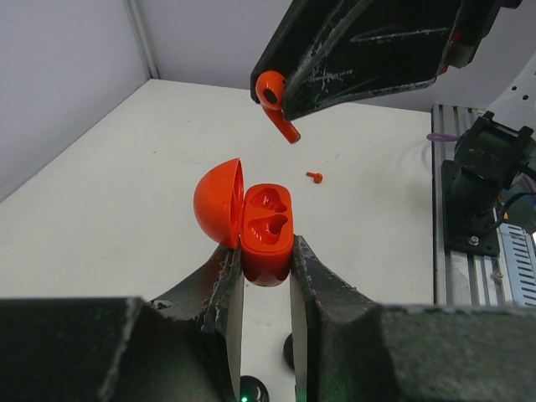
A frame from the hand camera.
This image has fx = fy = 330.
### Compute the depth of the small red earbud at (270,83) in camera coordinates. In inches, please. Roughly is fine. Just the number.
5

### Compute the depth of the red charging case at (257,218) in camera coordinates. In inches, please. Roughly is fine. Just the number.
5

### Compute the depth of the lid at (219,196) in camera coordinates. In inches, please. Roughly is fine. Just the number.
5

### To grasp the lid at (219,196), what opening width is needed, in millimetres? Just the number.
20

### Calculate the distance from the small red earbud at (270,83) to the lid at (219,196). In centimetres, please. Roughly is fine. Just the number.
5

